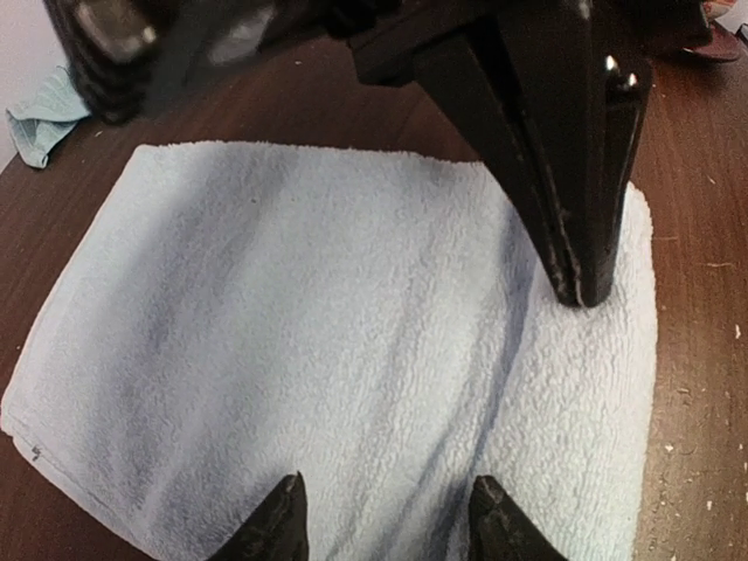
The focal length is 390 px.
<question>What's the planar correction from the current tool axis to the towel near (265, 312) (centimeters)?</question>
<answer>Shift 4.2 cm to the left and 2.6 cm up.</answer>
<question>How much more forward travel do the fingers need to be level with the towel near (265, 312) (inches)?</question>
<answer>Looks like 2.1 in.</answer>
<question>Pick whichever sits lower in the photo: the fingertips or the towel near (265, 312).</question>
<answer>The fingertips are lower in the photo.</answer>
